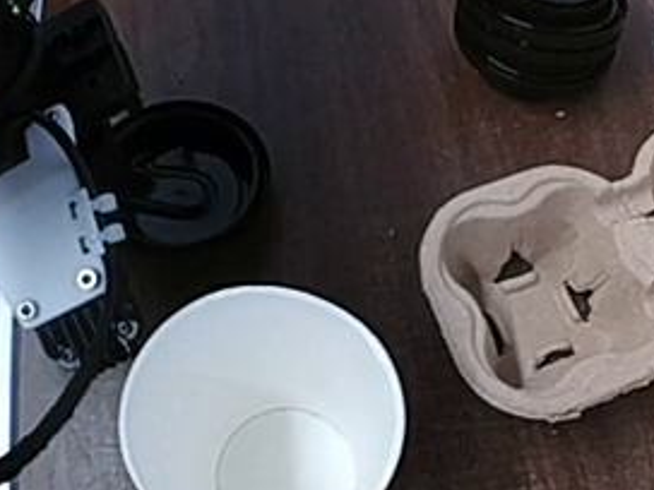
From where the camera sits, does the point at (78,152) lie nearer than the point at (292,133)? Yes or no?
yes
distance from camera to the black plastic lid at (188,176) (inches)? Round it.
The black plastic lid at (188,176) sits 15 in from the camera.
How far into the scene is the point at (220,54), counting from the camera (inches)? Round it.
Along the camera's viewing axis, the point at (220,54) is 18 in out.
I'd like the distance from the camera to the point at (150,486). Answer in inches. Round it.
The camera's distance to the point at (150,486) comes out to 10 in.
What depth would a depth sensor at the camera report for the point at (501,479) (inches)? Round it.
The point at (501,479) has a depth from the camera of 13 in.
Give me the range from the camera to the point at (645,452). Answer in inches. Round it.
The distance from the camera to the point at (645,452) is 13 in.
